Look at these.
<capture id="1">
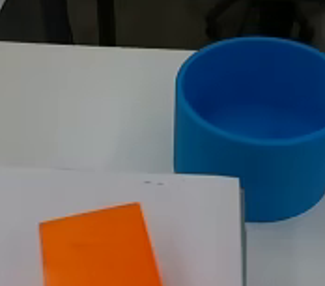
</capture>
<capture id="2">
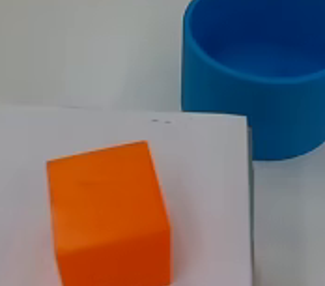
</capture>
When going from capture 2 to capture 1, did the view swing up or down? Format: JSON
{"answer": "up"}

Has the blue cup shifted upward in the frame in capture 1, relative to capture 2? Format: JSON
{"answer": "no"}

